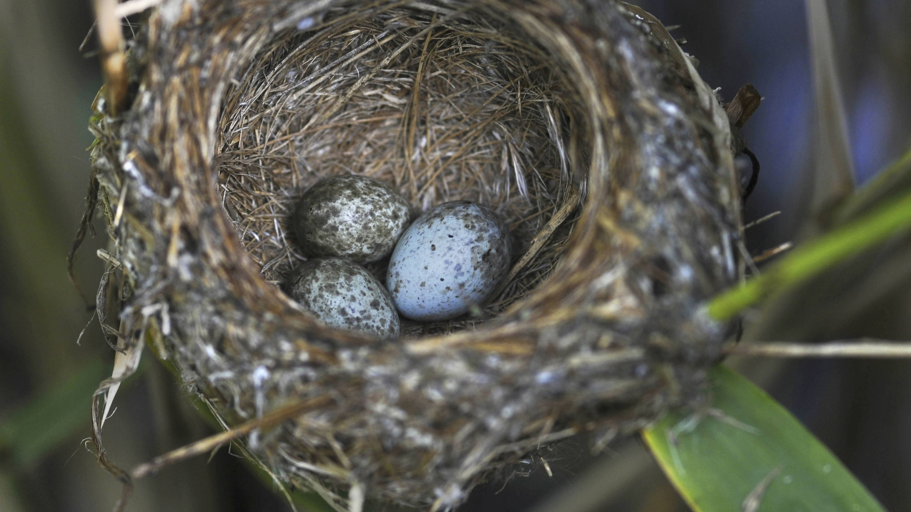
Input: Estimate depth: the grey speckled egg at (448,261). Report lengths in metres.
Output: Roughly 0.112 metres.
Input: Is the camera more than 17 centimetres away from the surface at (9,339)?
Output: Nope.
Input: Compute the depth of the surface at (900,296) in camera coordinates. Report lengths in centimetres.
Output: Roughly 10.2 centimetres.
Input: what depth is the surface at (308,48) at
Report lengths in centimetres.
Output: Roughly 10.9 centimetres.
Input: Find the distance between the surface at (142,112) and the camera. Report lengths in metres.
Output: Roughly 0.085 metres.
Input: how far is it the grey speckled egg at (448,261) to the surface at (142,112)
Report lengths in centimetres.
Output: Roughly 4.8 centimetres.
